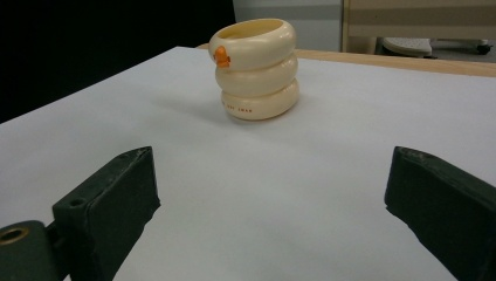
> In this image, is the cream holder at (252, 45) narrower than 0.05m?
No.
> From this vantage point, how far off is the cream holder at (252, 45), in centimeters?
Around 25.8cm.
